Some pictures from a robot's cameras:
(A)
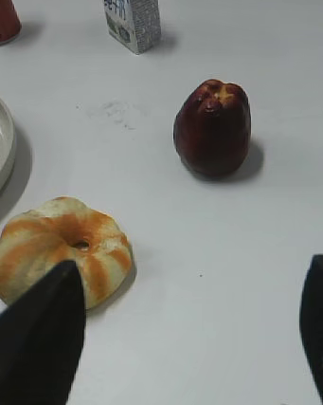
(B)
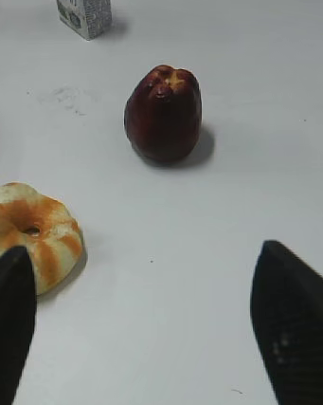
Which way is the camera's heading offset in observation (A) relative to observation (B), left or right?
left

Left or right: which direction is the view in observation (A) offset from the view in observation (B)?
left

